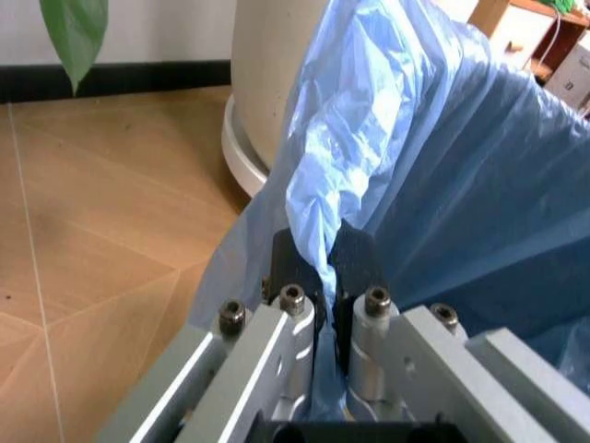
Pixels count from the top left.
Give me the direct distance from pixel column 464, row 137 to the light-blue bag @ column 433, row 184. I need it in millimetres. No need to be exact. 28
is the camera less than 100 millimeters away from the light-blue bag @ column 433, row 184 No
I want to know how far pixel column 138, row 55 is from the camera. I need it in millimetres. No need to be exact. 736
